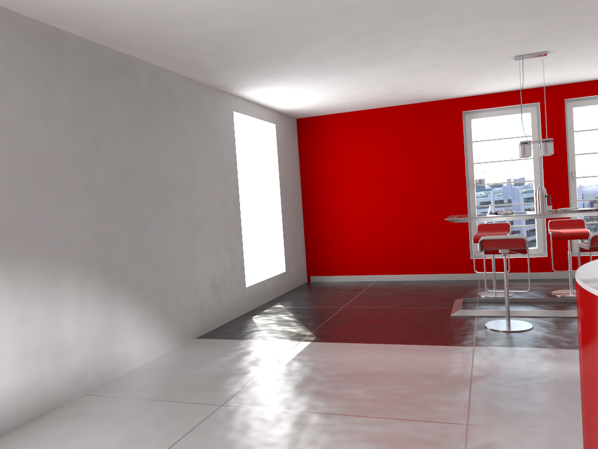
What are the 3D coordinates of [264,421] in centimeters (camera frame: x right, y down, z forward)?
(-20, 115, 303)

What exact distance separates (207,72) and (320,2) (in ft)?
6.28

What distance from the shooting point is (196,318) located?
5.14 metres

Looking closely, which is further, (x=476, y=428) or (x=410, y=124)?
(x=410, y=124)

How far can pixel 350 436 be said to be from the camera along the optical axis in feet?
9.06

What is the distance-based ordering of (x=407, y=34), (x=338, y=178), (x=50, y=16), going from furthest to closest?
(x=338, y=178) > (x=407, y=34) > (x=50, y=16)

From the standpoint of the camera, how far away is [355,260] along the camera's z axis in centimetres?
800

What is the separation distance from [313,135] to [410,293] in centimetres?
295

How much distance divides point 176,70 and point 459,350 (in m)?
3.57

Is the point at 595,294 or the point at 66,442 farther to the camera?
the point at 66,442

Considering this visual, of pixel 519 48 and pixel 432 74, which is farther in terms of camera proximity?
pixel 432 74

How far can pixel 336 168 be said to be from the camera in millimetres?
8018

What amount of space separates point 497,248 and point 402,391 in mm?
1892

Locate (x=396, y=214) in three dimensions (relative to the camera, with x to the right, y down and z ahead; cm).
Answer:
(145, -15, 775)

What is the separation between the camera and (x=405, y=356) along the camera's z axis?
13.4ft

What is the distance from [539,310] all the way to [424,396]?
244 cm

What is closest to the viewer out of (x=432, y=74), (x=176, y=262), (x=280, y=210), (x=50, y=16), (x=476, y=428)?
(x=476, y=428)

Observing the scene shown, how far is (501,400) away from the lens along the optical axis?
309cm

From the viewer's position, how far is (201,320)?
5222 mm

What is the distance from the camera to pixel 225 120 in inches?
233

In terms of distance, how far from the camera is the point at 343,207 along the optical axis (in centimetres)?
802

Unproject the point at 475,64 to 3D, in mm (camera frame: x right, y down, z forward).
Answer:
(1878, -1698, 5505)

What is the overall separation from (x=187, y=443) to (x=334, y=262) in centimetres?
547
